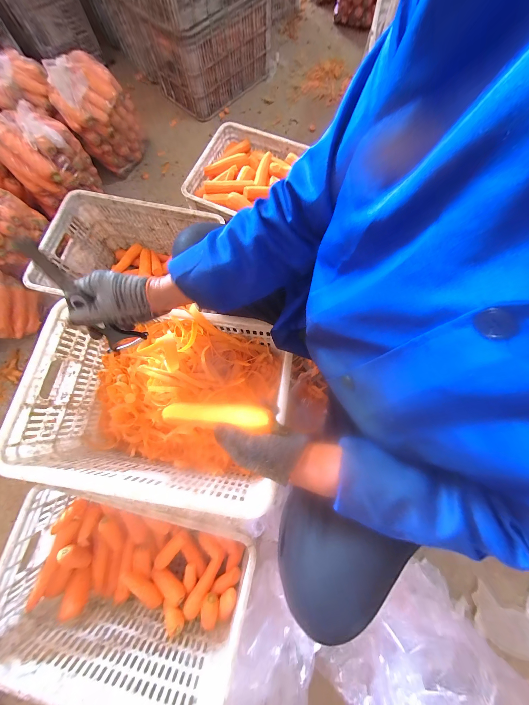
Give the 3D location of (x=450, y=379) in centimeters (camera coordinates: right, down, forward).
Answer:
(14.3, 2.1, 17.6)

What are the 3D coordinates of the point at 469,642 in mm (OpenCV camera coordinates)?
(460, 648, 513)

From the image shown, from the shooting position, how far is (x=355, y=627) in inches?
11.59

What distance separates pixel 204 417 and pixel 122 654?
66.1 centimetres

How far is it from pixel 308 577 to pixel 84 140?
165.8cm

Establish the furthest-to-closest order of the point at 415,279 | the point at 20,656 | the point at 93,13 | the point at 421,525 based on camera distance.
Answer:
1. the point at 93,13
2. the point at 20,656
3. the point at 421,525
4. the point at 415,279

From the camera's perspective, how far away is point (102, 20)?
1326 millimetres

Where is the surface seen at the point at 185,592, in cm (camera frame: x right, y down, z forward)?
(-22.0, 67.1, 64.0)

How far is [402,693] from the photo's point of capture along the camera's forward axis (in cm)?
44.5

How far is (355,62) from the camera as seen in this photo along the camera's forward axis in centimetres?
129.7

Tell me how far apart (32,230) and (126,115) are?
628mm

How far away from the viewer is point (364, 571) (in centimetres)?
30.4

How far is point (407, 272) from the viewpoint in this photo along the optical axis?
182 millimetres

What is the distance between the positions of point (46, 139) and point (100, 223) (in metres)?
0.328

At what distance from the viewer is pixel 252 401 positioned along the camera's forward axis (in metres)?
0.622

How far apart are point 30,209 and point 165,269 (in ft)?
1.701

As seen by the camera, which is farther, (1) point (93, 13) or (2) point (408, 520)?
(1) point (93, 13)

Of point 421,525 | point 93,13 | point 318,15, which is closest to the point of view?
point 421,525

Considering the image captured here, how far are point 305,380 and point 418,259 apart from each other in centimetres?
60.5

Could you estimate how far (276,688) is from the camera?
48.0 centimetres

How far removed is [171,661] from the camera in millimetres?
528

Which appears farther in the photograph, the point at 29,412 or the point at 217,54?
the point at 217,54

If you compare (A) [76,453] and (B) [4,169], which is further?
(B) [4,169]
